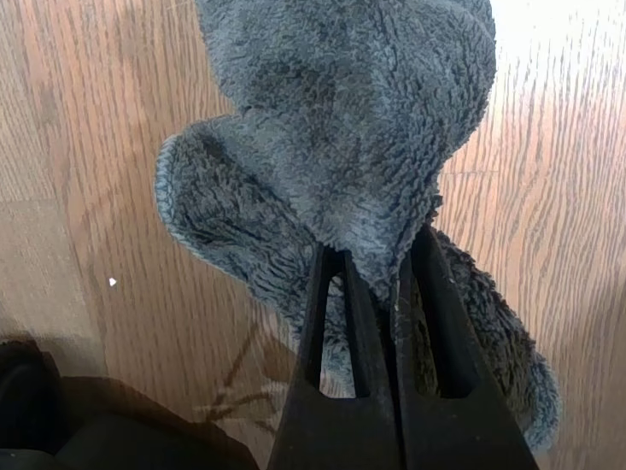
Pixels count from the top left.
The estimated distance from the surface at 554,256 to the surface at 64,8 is 45.8 centimetres.
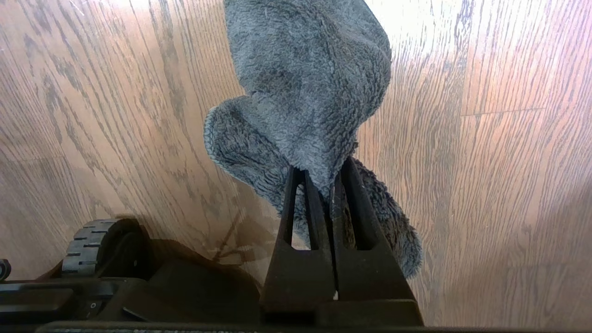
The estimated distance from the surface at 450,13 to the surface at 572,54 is 19.4 centimetres.
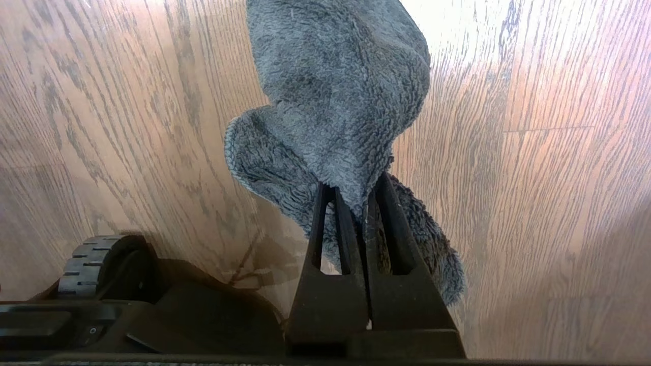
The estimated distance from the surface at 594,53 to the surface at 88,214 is 76.9 centimetres.
